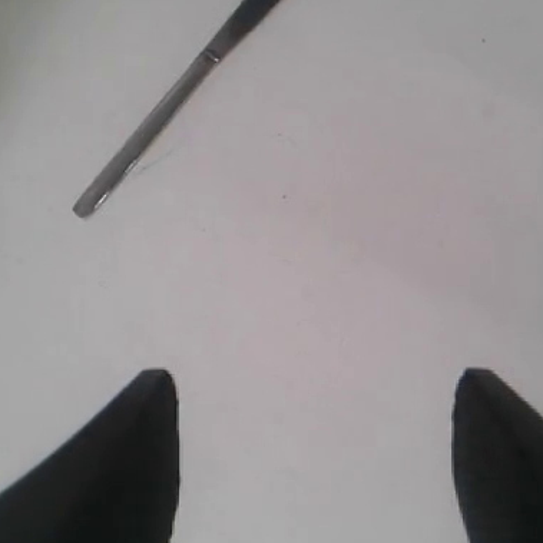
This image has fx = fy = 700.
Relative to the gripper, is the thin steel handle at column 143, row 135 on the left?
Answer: Yes.
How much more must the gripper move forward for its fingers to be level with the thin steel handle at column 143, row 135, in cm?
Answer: Around 27.5 cm forward.
